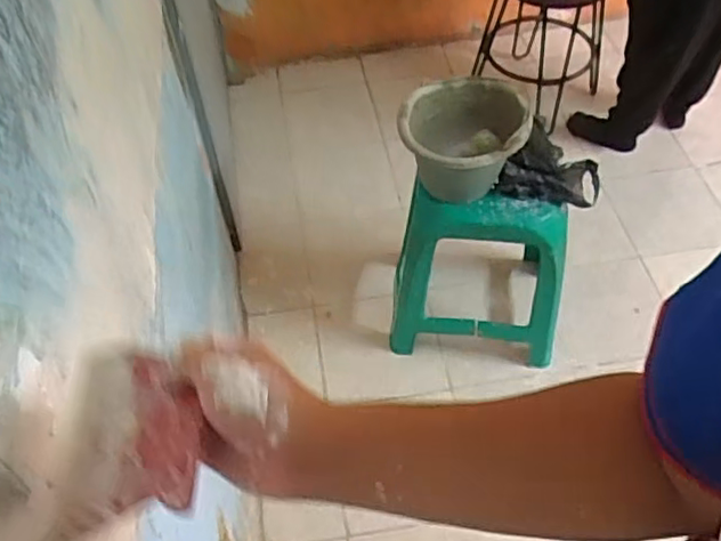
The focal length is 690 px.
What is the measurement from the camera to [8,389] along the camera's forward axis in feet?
1.446

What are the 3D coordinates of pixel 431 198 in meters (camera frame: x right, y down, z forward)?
(0.144, -0.147, 1.391)

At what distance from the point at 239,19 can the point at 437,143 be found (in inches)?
49.94

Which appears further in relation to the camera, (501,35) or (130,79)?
(501,35)

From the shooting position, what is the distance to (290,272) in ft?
5.977

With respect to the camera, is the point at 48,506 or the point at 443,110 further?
the point at 443,110

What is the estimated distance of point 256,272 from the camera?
180.2 cm

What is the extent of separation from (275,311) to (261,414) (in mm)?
1468

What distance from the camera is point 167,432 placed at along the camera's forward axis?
396mm

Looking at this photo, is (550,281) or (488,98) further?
(550,281)

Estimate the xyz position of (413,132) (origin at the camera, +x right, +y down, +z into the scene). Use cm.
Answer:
(10.4, -26.9, 134.6)

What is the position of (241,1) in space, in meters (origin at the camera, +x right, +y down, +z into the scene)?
(-0.393, -0.886, 2.266)

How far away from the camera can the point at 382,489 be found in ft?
1.287

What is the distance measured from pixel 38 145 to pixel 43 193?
0.042 m

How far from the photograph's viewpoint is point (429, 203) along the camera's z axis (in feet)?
4.572

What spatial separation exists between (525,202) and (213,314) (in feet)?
2.135

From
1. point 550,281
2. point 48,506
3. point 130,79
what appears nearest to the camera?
point 48,506

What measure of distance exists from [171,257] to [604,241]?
1.231 m

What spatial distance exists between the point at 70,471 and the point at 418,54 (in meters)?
2.232

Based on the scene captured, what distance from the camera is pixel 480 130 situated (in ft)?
4.396

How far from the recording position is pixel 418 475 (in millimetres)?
393

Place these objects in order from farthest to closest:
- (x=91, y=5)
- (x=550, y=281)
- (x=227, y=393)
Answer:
1. (x=550, y=281)
2. (x=91, y=5)
3. (x=227, y=393)

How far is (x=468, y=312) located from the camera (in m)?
1.910
